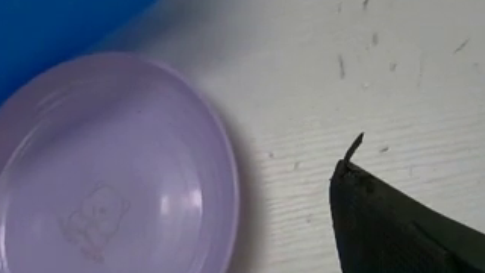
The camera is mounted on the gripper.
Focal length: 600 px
What distance lies between the plate at column 102, row 246 and the tips of the gripper?
Options: 133 millimeters | 229 millimeters
229 millimeters

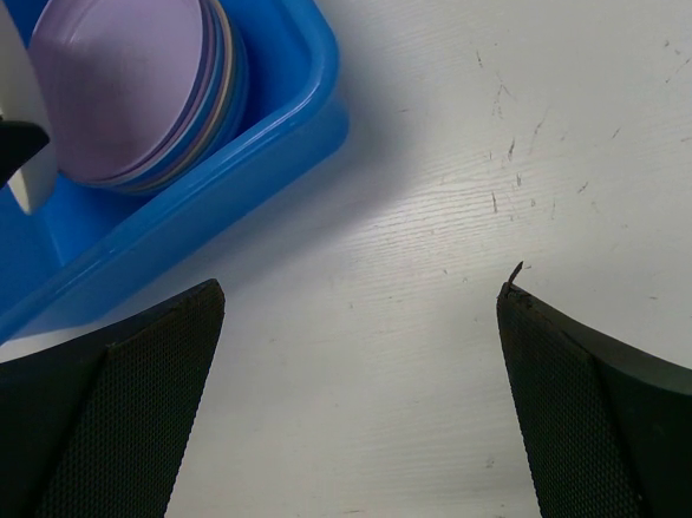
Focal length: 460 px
What distance lies between the plastic bin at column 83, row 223 and the tips of the gripper?
Options: 436 millimeters | 823 millimeters | 2935 millimeters | 1555 millimeters
436 millimeters

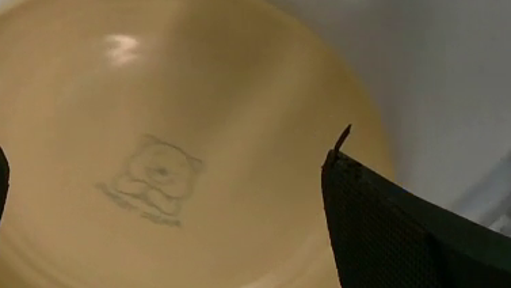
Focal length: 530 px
What distance lies between the cream plate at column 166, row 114 and the tips of the gripper?
Options: 81 millimeters | 55 millimeters | 118 millimeters | 37 millimeters
81 millimeters

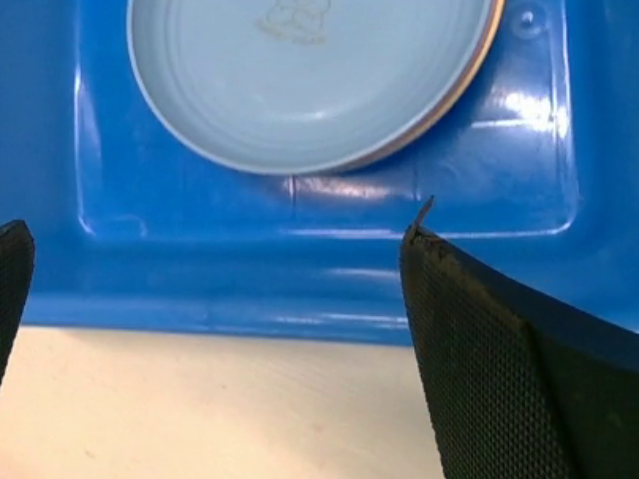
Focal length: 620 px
What distance lies between the blue plate at column 315, row 2 and the tips of the gripper?
Options: 247 millimeters | 121 millimeters | 505 millimeters
247 millimeters

